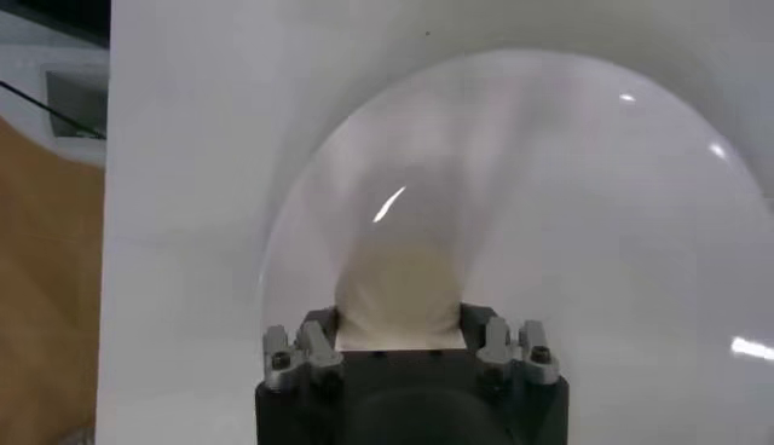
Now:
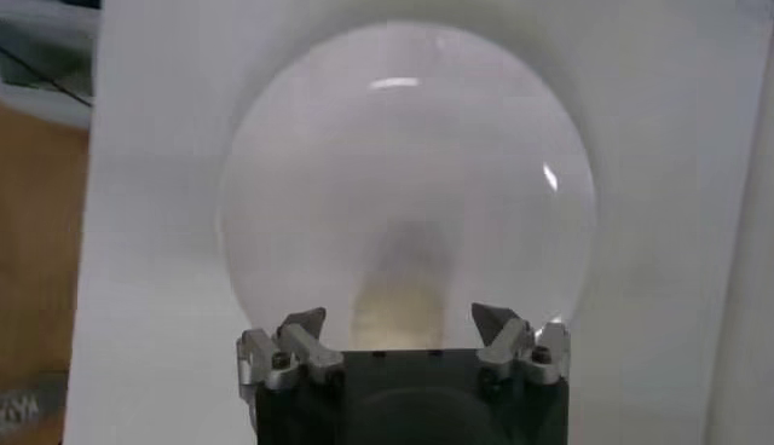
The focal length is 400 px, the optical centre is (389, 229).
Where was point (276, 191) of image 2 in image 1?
[331, 285]
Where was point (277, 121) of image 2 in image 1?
[328, 195]
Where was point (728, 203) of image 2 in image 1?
out of view
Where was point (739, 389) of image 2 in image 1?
out of view
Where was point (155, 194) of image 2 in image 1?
[182, 292]
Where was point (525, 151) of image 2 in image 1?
[668, 208]
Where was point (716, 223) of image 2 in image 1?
out of view
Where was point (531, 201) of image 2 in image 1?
[678, 276]
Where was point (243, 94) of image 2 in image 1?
[283, 159]
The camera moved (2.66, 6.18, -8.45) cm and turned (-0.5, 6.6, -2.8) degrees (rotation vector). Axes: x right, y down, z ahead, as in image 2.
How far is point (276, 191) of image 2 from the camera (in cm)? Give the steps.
In image 1: (331, 285)
Lens distortion: small
Without the rotation = (331, 285) rotated by (0.5, -6.6, 2.8) degrees = (280, 279)
Shift in y = 279 - 191 = 88 px
Pixels from centre = 279 - 229 = 50 px
Depth = (focal length · move down - pixels from centre · move ahead) / shift = (400 · 6.18 - 50 · (-8.45)) / 88 = (2472 - (-422.5)) / 88 = 2894.5 / 88 = 32.9 cm
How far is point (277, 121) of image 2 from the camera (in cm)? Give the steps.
In image 1: (328, 195)
Lens distortion: small
Without the rotation = (328, 195) rotated by (0.5, -6.6, 2.8) degrees = (282, 186)
Shift in y = 186 - 121 = 65 px
Pixels from centre = 186 - 229 = -43 px
Depth = (focal length · move down - pixels from centre · move ahead) / shift = (400 · 6.18 - (-43) · (-8.45)) / 65 = (2472 - 363.35) / 65 = 2108.65 / 65 = 32.4 cm
